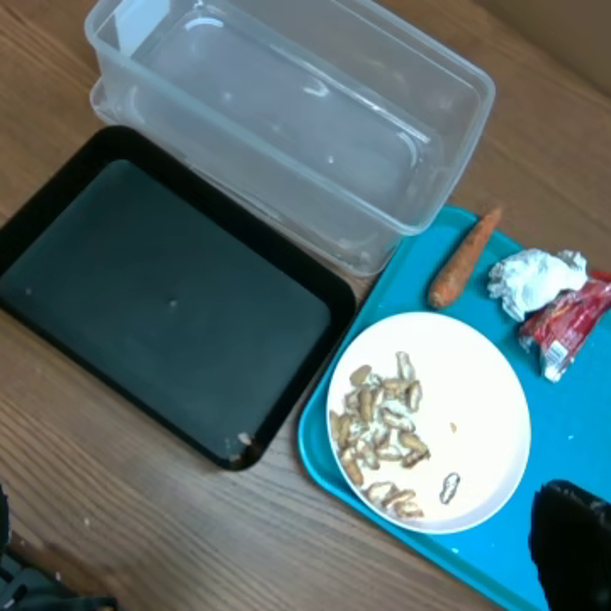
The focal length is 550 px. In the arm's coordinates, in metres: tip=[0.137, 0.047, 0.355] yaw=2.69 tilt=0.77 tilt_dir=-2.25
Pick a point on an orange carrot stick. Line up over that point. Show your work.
Orange carrot stick: at (448, 285)
Where the gripper would land: (169, 478)
Offset right in the image ≈ 0.240 m
Offset up in the image ≈ 0.171 m
Image right, in the arm's axes = (cos(yaw), sin(yaw)) = (cos(2.69), sin(2.69)) = (-0.900, 0.436)
Image up, in the arm's axes = (-sin(yaw), cos(yaw)) = (-0.436, -0.900)
Move = offset right * image right + offset up * image up = 0.240 * (-0.900, 0.436) + 0.171 * (-0.436, -0.900) = (-0.291, -0.049) m
Goal = tip + move = (0.137, 0.047) + (-0.291, -0.049) = (-0.154, -0.002) m
Distance to move = sqrt((-0.291)^2 + (-0.049)^2) = 0.295 m
Lined up to begin with (within 0.02 m)? 0.295 >= 0.02, so no
